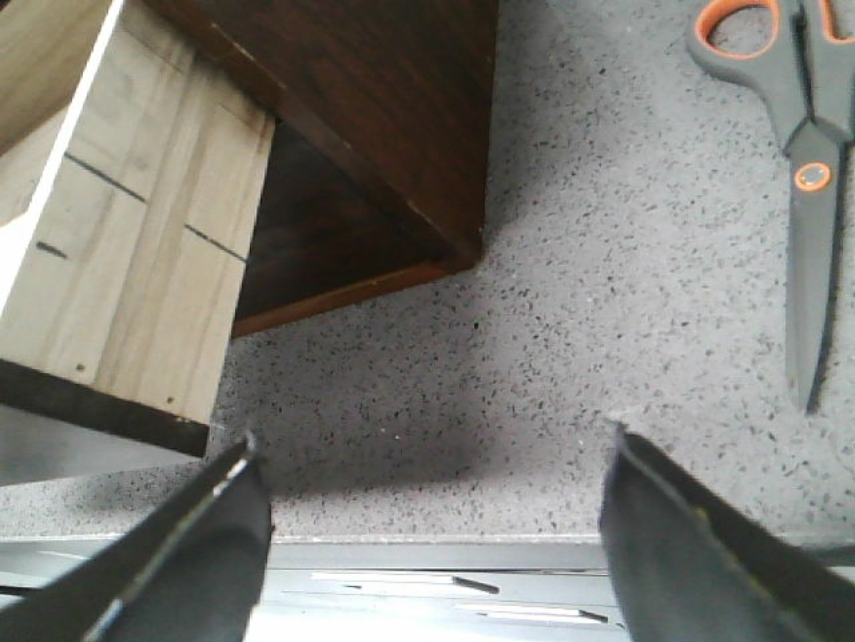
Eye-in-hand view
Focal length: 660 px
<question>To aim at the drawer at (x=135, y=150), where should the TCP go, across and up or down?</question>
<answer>7.9 centimetres to the left, 4.8 centimetres up</answer>
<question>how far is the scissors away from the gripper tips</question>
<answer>22.3 centimetres</answer>
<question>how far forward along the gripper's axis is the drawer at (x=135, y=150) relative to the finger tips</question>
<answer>7.9 centimetres</answer>
